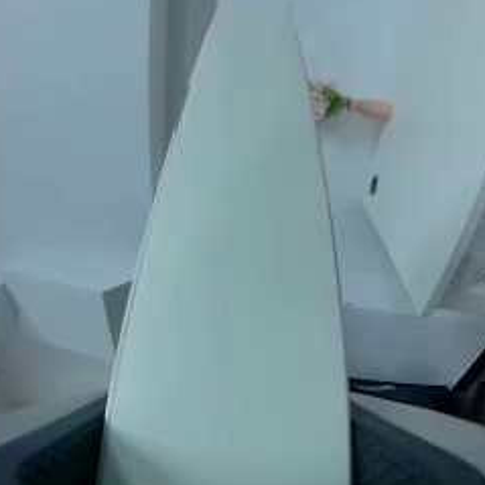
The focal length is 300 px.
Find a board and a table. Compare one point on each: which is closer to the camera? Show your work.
Board: pixel (230, 283), depth ≈ 10.8 cm
Table: pixel (477, 100), depth ≈ 40.6 cm
Depths: 10.8 < 40.6
Answer: board
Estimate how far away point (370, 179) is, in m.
1.003
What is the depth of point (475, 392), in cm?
110.5
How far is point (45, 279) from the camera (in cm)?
108.5
